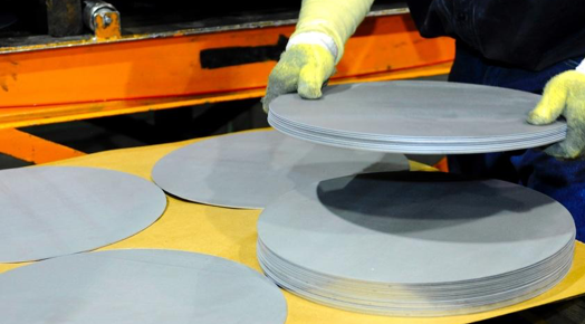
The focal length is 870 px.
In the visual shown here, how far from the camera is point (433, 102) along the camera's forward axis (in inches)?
76.0

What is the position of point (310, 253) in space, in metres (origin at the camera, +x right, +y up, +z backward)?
(0.04, -0.18, -1.68)

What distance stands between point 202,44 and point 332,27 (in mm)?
885

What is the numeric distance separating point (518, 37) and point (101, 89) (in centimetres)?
133

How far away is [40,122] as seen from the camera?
273 centimetres

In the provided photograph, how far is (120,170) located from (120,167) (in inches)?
1.0

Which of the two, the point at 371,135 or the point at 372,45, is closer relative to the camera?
the point at 371,135

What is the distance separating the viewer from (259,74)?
3.09m

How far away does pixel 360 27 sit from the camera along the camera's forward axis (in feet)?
10.5

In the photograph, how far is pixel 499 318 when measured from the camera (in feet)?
6.59

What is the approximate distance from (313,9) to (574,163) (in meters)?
0.80

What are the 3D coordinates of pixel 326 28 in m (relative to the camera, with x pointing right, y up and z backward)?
(0.08, 0.32, -2.14)

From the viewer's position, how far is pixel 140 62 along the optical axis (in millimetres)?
2870

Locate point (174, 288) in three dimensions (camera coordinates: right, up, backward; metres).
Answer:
(-0.22, -0.24, -1.65)

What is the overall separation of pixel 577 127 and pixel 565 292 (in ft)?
1.04

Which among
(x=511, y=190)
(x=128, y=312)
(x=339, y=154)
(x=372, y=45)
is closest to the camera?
(x=128, y=312)

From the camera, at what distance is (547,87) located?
5.65 ft

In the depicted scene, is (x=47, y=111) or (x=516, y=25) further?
(x=47, y=111)

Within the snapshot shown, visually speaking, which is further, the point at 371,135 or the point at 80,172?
the point at 80,172

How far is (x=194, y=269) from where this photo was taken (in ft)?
5.70

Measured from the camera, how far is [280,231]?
1.78 metres

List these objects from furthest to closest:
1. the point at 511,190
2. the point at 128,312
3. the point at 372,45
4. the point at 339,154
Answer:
the point at 372,45, the point at 339,154, the point at 511,190, the point at 128,312

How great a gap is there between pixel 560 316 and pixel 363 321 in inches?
18.5
